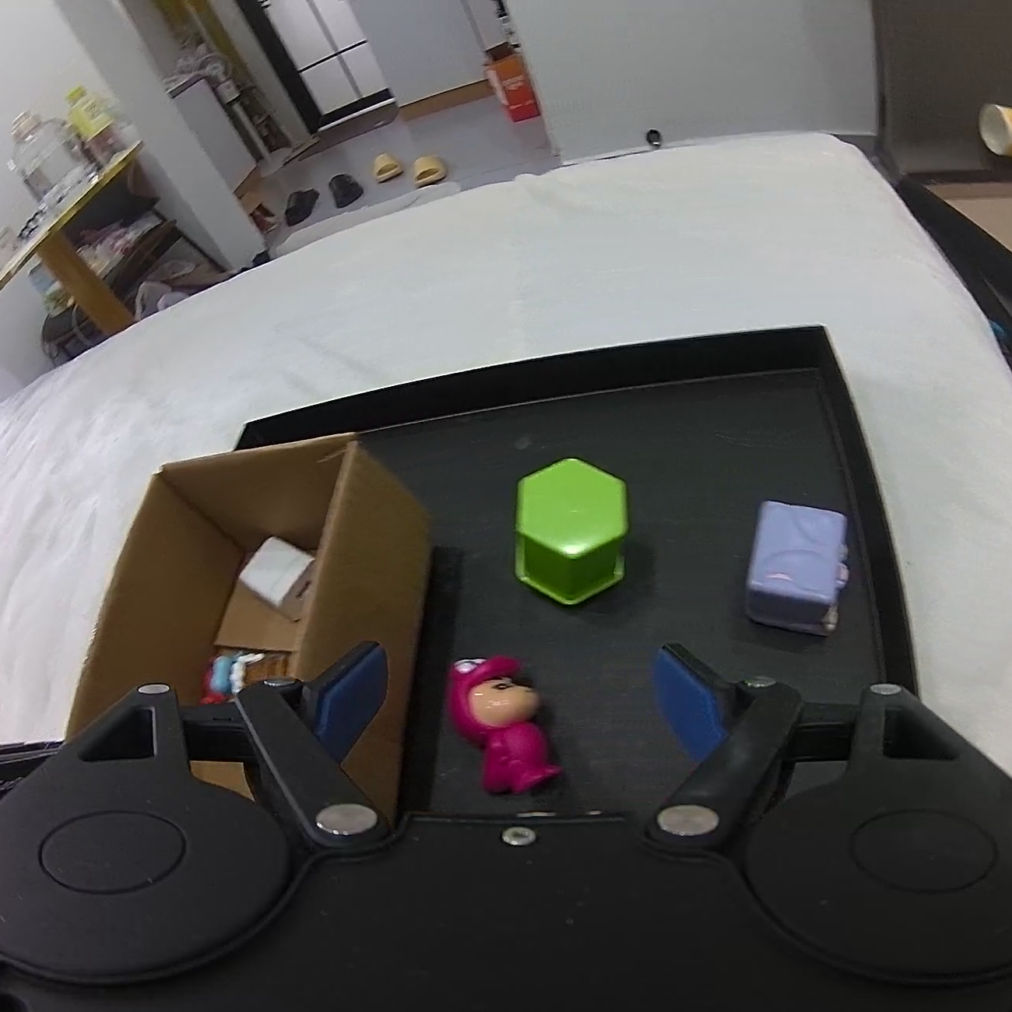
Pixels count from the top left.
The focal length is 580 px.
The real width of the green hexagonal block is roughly 48 millimetres.
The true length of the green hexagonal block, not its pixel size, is 72 millimetres.
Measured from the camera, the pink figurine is 239 millimetres away.
